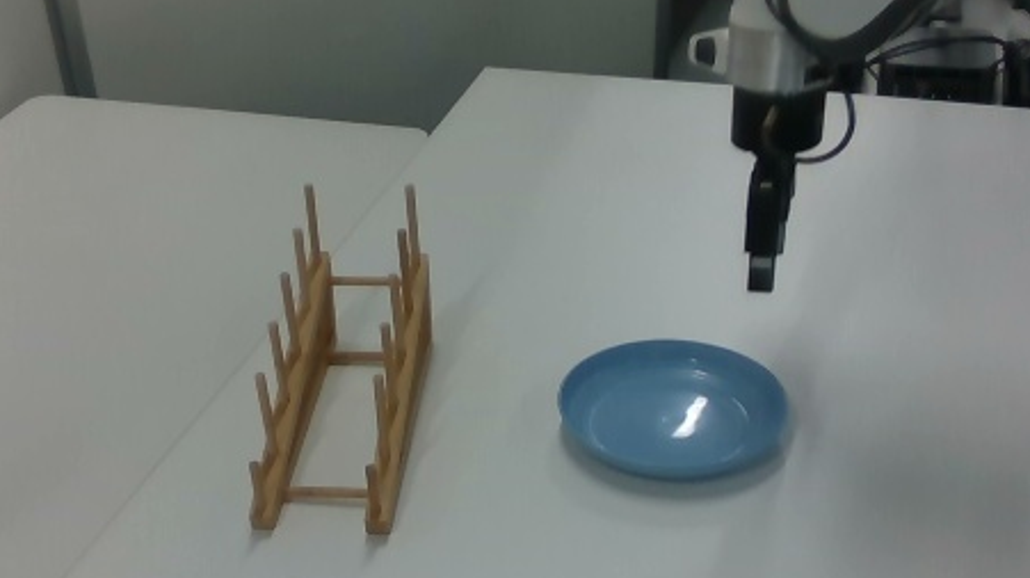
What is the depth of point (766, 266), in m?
1.180
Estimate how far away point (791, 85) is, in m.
1.110
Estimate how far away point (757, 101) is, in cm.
113.7
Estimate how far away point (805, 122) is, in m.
1.135
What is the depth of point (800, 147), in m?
1.144
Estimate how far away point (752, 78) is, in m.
1.119
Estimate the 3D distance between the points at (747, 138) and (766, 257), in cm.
10.0
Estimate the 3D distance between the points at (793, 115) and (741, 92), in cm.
5.4
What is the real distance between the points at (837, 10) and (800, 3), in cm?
2.7
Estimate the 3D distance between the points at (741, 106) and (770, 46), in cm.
6.2
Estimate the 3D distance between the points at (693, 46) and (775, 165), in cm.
13.1
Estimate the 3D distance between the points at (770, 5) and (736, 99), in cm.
8.8
